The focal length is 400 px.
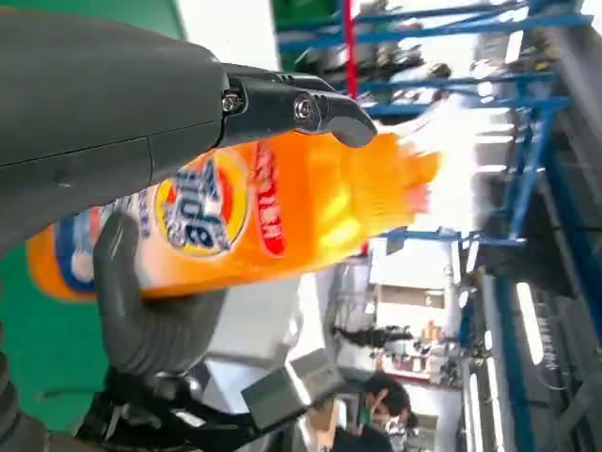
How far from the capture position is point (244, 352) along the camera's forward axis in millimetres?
1459

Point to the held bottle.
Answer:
(262,221)

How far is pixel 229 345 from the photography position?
4.857ft

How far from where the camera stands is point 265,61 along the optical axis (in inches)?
46.98

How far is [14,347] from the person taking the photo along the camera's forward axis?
1.410ft

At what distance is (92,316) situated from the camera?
1.762ft
